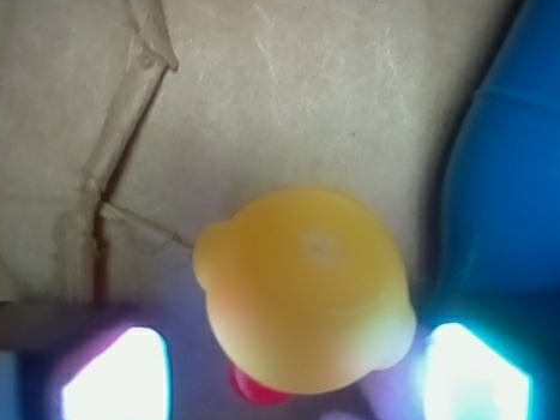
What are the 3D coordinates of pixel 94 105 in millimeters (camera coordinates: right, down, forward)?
(-39, -22, 81)

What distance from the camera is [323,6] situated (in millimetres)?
83

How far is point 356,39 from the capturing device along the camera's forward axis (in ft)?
0.277

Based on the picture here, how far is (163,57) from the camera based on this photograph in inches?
3.20

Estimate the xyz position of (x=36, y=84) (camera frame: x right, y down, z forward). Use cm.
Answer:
(-5.1, -2.6, 8.0)

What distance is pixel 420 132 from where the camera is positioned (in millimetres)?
87

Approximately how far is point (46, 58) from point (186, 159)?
3.7 cm

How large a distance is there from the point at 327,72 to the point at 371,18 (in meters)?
0.016

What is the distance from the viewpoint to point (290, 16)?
0.083 m

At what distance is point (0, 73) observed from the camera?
0.258ft

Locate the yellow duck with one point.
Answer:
(307, 289)

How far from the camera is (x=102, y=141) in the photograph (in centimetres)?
8.2

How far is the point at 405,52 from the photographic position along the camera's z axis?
0.085 m
